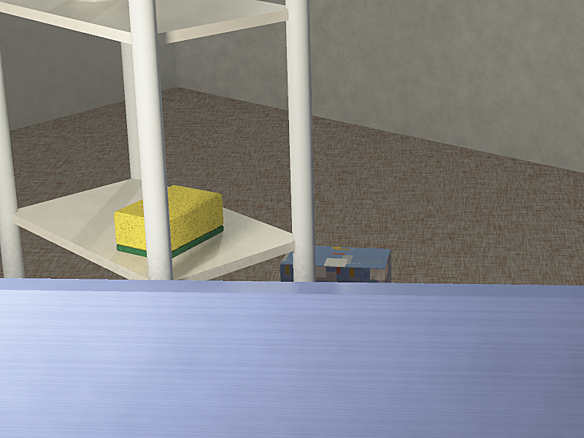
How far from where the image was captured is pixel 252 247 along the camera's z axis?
1173mm

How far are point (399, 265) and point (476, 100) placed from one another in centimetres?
115.0

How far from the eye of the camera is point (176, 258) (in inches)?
45.28

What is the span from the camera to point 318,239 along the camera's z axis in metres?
3.704

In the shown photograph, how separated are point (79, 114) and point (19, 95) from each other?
295 millimetres

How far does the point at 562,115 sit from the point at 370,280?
9.372 feet

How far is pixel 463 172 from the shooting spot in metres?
4.266

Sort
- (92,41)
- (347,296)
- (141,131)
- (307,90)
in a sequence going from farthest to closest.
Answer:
(92,41) > (307,90) > (141,131) > (347,296)

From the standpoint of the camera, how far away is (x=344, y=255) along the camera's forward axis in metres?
1.553

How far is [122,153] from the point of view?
180.67 inches

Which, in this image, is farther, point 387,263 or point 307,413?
point 387,263

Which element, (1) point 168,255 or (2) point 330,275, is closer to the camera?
(1) point 168,255

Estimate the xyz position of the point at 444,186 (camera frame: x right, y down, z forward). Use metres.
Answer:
(0.497, -0.106, 4.134)

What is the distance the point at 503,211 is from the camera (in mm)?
3891

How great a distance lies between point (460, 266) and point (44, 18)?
2.460m

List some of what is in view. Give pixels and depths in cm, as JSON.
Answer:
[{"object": "sponge", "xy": [185, 220], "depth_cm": 115.8}]

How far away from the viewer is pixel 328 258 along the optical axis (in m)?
1.543

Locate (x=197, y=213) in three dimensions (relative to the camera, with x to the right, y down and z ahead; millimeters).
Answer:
(-88, -5, 1172)
